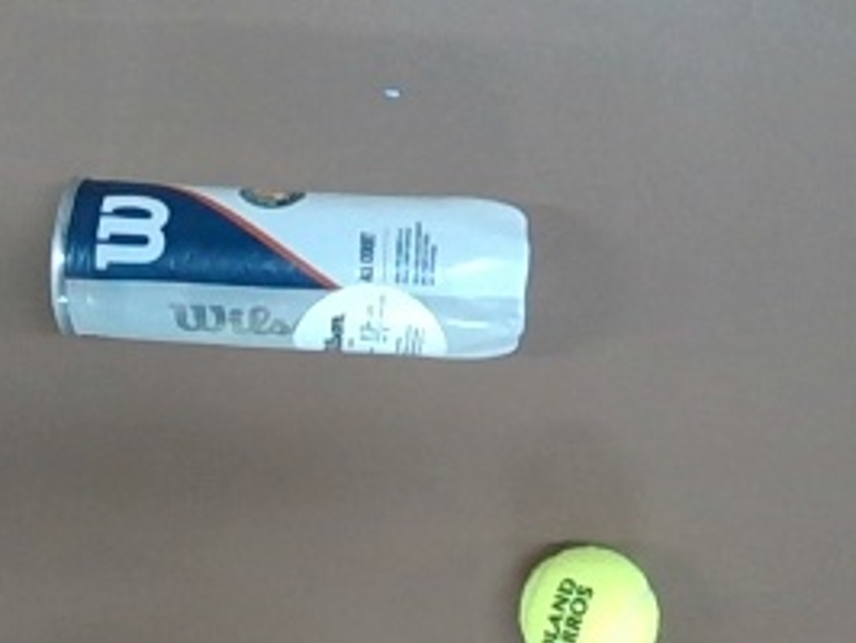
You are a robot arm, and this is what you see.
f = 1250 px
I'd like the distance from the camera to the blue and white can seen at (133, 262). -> 21.5 inches
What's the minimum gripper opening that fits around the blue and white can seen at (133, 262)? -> 2.7 inches
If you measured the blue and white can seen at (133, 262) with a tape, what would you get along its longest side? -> 8.3 inches
